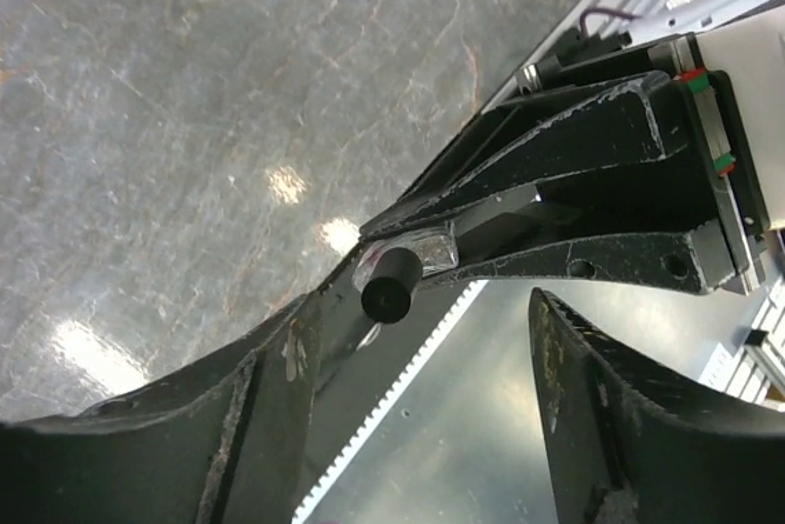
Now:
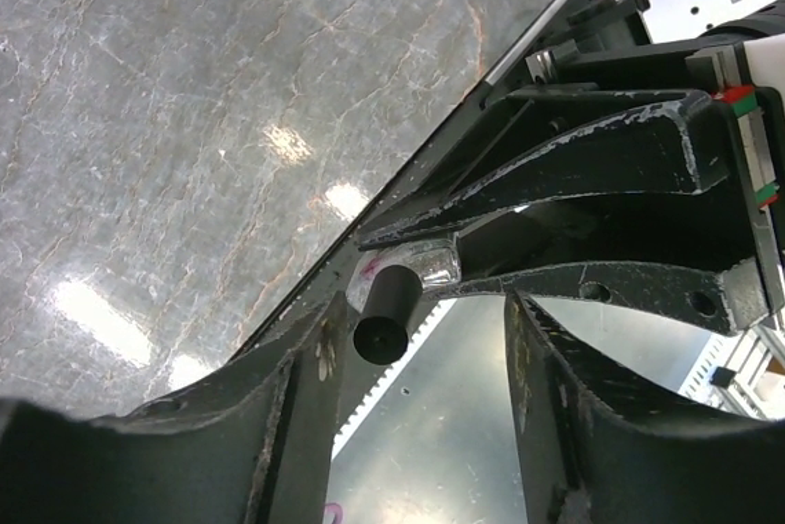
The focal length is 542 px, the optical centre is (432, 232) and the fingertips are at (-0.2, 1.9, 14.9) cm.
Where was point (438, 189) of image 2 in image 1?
[437, 188]
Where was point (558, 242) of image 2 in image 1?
[546, 229]
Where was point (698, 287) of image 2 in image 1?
[671, 250]
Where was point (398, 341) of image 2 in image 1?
[402, 302]
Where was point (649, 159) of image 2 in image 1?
[620, 133]
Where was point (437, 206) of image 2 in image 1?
[436, 195]
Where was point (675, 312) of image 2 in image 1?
[653, 279]
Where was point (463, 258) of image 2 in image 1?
[460, 246]
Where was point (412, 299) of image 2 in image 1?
[414, 269]
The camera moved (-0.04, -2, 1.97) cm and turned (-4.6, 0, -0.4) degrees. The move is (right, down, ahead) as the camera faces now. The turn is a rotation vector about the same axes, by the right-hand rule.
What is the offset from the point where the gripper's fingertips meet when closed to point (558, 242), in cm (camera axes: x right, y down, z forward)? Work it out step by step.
Same point in image 1: (546, 229)
Lens distortion: small
Without the rotation = (546, 229) rotated by (4.6, 0, 0.4) degrees = (547, 186)
Shift in y = 186 - 242 = -56 px
Pixels from centre = 186 - 232 = -46 px
Depth = (focal length * move down - pixels from centre * move ahead) / shift = (542 * (-2) - (-46) * 1.97) / (-56) = (-1084 - (-90.62)) / (-56) = -993.38 / (-56) = 17.7 cm
Right of the camera = (x - centre x) * depth / focal length = (558 - 432) * 17.7 / 542 = 4.1 cm
Down from the camera = (y - centre y) * depth / focal length = (242 - 232) * 17.7 / 542 = 0.3 cm
Offset = (right, down, depth) - fingertips = (4.1, 0.3, 17.7) - (-0.2, 1.9, 14.9) = (4.3, -1.6, 2.8) cm
Between the fingers? no
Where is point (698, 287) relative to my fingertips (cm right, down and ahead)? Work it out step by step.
Same point in image 1: (671, 250)
Lens distortion: small
Without the rotation = (671, 250) rotated by (4.6, 0, 0.4) degrees = (671, 208)
Shift in y = 208 - 287 = -79 px
Pixels from centre = 208 - 232 = -24 px
Depth = (focal length * move down - pixels from centre * move ahead) / shift = (542 * (-2) - (-24) * 1.97) / (-79) = (-1084 - (-47.28)) / (-79) = -1036.72 / (-79) = 13.1 cm
Right of the camera = (x - centre x) * depth / focal length = (698 - 432) * 13.1 / 542 = 6.4 cm
Down from the camera = (y - centre y) * depth / focal length = (287 - 232) * 13.1 / 542 = 1.3 cm
Offset = (right, down, depth) - fingertips = (6.4, 1.3, 13.1) - (-0.2, 1.9, 14.9) = (6.6, -0.6, -1.8) cm
Between the fingers? no
